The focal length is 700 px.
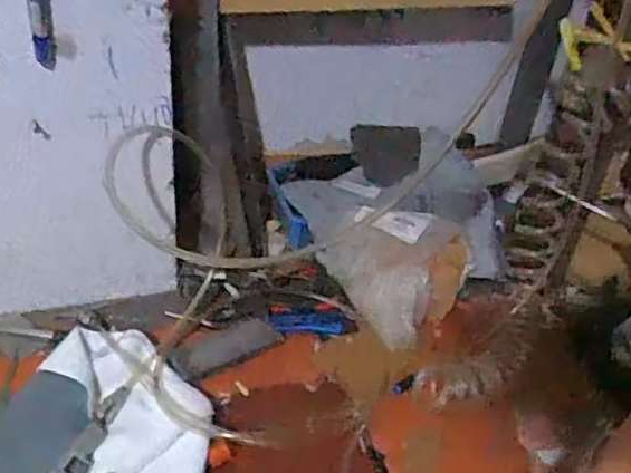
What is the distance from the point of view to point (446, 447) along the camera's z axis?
2.792 ft

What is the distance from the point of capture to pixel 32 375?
2.767 ft

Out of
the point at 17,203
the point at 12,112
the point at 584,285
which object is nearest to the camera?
the point at 12,112

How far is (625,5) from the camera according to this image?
2.648 ft

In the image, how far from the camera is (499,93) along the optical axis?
1187 millimetres

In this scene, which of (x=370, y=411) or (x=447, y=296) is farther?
(x=447, y=296)

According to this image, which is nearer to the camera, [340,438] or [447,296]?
[340,438]

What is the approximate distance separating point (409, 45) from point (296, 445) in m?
0.615

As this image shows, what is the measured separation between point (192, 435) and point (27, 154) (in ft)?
1.221

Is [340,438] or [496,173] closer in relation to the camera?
[340,438]

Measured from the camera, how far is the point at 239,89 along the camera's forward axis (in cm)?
101.1

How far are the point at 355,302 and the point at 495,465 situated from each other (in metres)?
0.284

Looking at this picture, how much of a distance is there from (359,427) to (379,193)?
38.9 cm

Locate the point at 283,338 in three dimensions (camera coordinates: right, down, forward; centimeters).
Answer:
(-4.3, 13.7, 94.4)

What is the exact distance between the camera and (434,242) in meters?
1.037

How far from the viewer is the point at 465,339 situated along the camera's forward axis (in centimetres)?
96.4

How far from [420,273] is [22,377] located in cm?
52.2

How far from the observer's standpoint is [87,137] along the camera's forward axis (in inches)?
32.24

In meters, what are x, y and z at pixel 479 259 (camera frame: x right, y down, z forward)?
(0.250, 0.035, 1.071)

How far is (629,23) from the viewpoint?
2.673 feet

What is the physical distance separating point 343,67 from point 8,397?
0.654 metres

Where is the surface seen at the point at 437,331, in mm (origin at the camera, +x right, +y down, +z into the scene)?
(167, 131, 967)

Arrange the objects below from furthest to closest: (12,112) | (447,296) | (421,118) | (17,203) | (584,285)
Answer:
(421,118)
(584,285)
(447,296)
(17,203)
(12,112)
